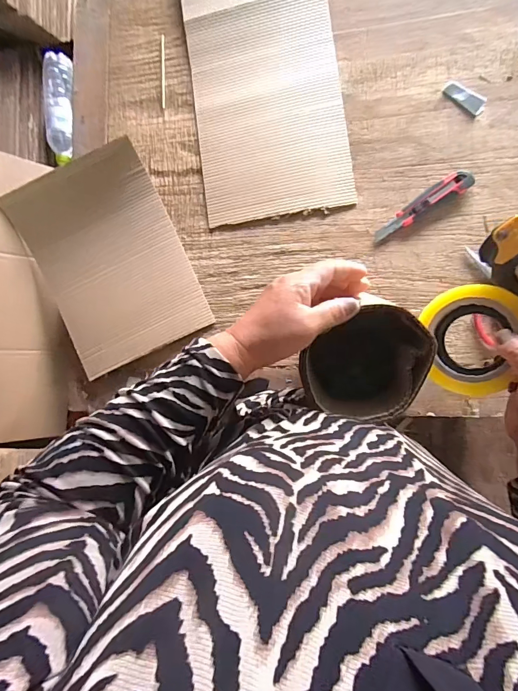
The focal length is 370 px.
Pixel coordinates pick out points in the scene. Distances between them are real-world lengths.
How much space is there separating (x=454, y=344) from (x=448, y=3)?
2.025 feet

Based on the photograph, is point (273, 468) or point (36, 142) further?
point (36, 142)

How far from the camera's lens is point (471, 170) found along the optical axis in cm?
64.6

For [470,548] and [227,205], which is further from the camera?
[227,205]

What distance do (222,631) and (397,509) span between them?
0.118 metres

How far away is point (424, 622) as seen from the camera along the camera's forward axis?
15.1 cm

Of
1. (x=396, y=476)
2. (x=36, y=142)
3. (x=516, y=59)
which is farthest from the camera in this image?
(x=36, y=142)

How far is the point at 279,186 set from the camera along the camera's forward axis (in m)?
0.715

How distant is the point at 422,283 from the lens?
26.05 inches

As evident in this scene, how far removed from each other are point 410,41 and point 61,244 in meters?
0.761

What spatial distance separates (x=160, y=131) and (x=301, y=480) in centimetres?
78.7

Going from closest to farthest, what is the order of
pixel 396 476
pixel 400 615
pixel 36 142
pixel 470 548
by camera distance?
pixel 400 615 → pixel 470 548 → pixel 396 476 → pixel 36 142

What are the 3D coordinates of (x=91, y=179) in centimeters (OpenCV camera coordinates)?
(-32.0, -31.7, 71.0)

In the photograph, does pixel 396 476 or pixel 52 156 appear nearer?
pixel 396 476

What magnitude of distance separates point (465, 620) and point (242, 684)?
9.6cm

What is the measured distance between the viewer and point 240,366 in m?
0.314

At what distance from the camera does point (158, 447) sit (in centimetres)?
29.9

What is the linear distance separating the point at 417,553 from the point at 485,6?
0.906 m

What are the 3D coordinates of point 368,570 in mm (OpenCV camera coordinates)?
(49, 101, 167)

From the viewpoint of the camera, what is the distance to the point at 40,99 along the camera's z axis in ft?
2.576

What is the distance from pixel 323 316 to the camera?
0.321 meters

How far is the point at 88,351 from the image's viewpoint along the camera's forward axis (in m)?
0.748

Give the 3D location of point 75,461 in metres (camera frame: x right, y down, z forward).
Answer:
(-0.138, 0.087, 0.279)
